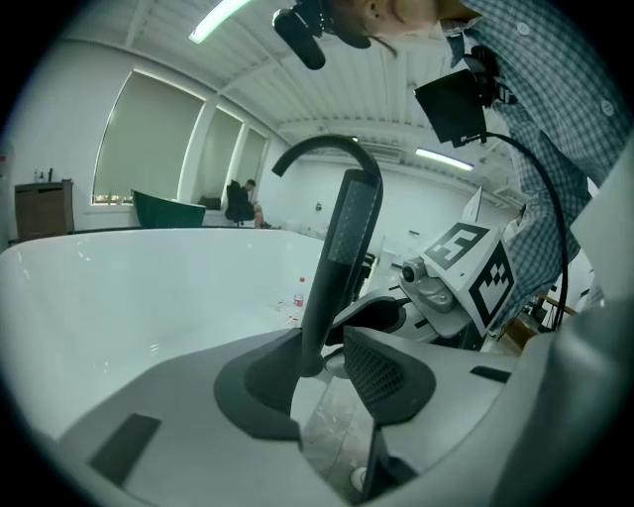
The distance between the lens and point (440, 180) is 300 cm.
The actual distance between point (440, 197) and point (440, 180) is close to 48 cm.
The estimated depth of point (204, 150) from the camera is 220 cm.
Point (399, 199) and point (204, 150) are 481 cm apart.
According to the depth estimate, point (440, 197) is 328 cm from the camera.
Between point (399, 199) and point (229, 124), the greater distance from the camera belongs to point (399, 199).
